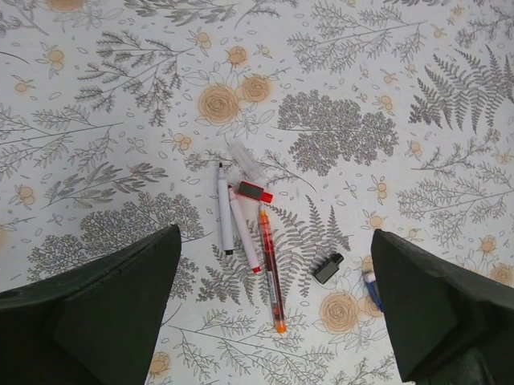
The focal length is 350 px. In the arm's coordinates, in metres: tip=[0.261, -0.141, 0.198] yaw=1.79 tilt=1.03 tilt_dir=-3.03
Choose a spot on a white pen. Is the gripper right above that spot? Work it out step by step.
White pen: pixel (245, 236)
Spot straight below the gripper: (242, 243)
Error right in the image ≈ 0.002 m
Error up in the image ≈ 0.007 m
Image right, in the arm's axes = (cos(yaw), sin(yaw)) = (cos(1.79), sin(1.79)) = (-0.217, 0.976)
Image up, in the arm's axes = (-sin(yaw), cos(yaw)) = (-0.976, -0.217)
Move = error right × image right + error up × image up = 0.002 × (-0.217, 0.976) + 0.007 × (-0.976, -0.217) = (-0.007, 0.000) m
New position = tip + move = (0.261, -0.141) + (-0.007, 0.000) = (0.254, -0.141) m
Length of the move = √((-0.007)² + 0.000²) = 0.007 m
Lined up (within 0.02 m)? 0.007 < 0.02, so yes
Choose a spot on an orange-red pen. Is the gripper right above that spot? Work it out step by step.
Orange-red pen: pixel (263, 222)
Spot straight below the gripper: (242, 243)
Error right in the image ≈ 0.020 m
Error up in the image ≈ 0.020 m
Image right, in the arm's axes = (cos(yaw), sin(yaw)) = (cos(1.79), sin(1.79)) = (-0.217, 0.976)
Image up, in the arm's axes = (-sin(yaw), cos(yaw)) = (-0.976, -0.217)
Move = error right × image right + error up × image up = 0.020 × (-0.217, 0.976) + 0.020 × (-0.976, -0.217) = (-0.024, 0.015) m
New position = tip + move = (0.261, -0.141) + (-0.024, 0.015) = (0.237, -0.126) m
Length of the move = √((-0.024)² + 0.015²) = 0.028 m
Lined up (within 0.02 m)? 0.028 ≥ 0.02, so no
